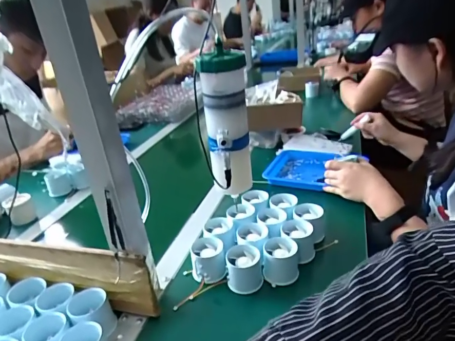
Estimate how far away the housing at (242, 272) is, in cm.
53.0
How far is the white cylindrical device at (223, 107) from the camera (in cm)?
44.3
